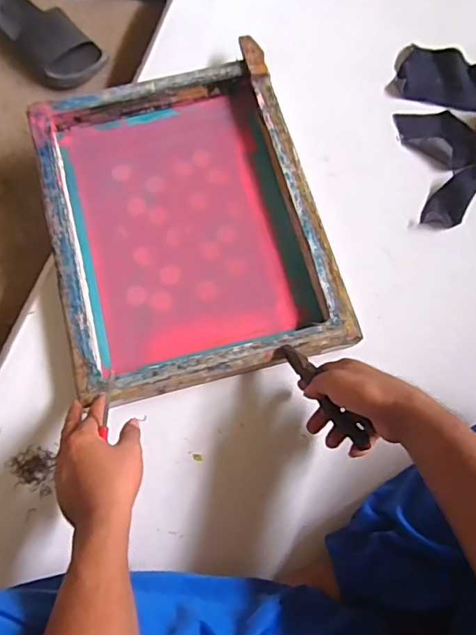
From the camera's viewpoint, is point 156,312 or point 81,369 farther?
point 156,312

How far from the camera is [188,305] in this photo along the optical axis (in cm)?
69.3

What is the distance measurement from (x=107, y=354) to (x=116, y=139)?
33.2cm

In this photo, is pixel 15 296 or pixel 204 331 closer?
pixel 204 331

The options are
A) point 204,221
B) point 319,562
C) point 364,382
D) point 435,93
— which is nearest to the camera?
point 364,382

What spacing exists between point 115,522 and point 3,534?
0.213m

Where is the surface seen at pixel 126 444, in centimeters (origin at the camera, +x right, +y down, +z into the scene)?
(-11.6, 13.2, 52.7)

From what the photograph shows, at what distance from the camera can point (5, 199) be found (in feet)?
2.648

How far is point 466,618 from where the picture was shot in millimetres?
457

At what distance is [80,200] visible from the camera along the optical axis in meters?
0.727

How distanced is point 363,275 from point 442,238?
124mm

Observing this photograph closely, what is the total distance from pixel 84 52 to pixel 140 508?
0.752 metres

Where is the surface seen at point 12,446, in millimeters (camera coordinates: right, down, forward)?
(-278, 160, 619)

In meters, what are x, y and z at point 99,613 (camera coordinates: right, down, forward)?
(-0.106, 0.226, 0.389)

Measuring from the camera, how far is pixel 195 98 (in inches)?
30.06

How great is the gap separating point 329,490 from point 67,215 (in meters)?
0.494

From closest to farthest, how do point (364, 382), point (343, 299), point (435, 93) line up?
point (364, 382), point (343, 299), point (435, 93)

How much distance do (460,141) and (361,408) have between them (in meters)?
0.476

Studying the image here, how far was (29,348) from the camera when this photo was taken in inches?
25.98

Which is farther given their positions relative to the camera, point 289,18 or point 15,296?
point 289,18

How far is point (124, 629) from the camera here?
38.7cm

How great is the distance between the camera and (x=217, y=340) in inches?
26.92

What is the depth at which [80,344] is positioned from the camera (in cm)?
62.3
